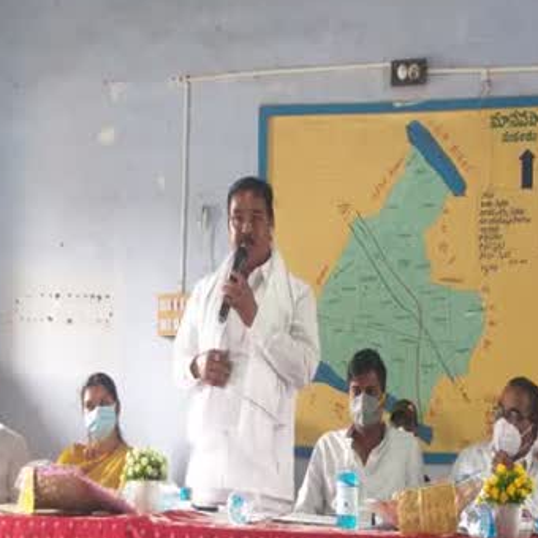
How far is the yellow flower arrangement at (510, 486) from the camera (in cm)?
234.9
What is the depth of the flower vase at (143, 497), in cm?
267.2
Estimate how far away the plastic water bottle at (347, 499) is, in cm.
267.6
